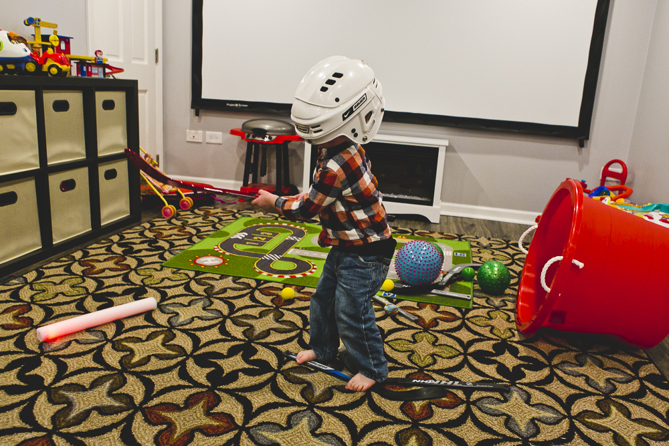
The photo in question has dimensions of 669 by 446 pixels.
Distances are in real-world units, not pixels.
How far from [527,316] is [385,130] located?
216 cm

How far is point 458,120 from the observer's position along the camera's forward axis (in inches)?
145

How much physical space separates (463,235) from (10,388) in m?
2.55

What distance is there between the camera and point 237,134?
3801 millimetres

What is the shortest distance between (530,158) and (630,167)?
643mm

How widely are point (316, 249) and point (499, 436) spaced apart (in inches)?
59.9

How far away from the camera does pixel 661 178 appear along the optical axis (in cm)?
298

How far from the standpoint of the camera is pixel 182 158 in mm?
4188

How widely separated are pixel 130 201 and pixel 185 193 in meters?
0.52

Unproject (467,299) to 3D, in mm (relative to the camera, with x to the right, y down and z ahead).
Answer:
(565, 326, 2172)

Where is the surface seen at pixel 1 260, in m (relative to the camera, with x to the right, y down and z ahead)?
(-1.37, 0.15, 2.11)

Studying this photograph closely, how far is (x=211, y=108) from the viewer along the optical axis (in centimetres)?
404

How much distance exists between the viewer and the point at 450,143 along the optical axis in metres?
3.77

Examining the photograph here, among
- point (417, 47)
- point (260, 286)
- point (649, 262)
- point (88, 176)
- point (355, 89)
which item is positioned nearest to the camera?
point (355, 89)

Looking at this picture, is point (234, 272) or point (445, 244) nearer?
point (234, 272)

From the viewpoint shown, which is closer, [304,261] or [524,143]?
[304,261]

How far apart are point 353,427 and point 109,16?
313 cm

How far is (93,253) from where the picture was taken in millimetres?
2473

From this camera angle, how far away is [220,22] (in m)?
3.90

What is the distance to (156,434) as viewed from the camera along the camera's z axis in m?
1.26

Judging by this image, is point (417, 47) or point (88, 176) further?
point (417, 47)

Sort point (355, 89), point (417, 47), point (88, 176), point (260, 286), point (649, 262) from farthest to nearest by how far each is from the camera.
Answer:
point (417, 47) > point (88, 176) > point (260, 286) > point (649, 262) > point (355, 89)

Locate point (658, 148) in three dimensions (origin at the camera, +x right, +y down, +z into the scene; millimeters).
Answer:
(1951, -451, 3088)
